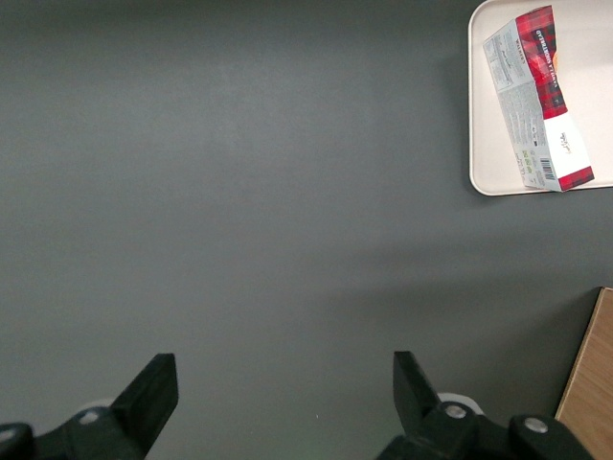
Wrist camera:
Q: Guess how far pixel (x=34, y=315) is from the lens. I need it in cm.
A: About 62.3 centimeters.
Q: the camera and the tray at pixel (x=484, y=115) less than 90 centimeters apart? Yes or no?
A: yes
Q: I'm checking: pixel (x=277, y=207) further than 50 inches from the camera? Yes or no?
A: no
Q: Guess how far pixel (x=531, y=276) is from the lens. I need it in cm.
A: Around 57.1 centimeters.
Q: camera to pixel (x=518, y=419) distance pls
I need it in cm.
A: Close to 9.9 centimeters.
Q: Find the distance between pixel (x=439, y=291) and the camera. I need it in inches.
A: It's about 22.9 inches away.
